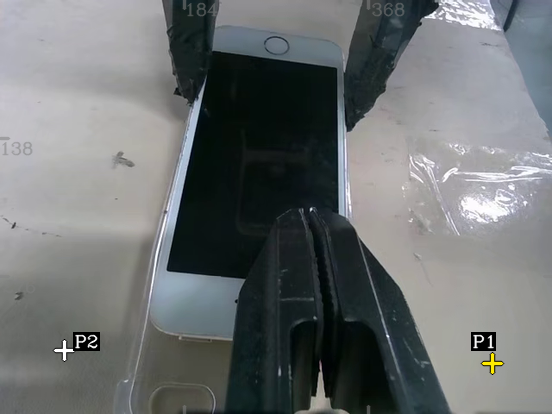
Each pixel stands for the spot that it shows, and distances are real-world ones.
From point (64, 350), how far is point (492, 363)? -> around 11.5 centimetres
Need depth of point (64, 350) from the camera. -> around 8.7 centimetres
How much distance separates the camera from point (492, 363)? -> around 9.2 centimetres
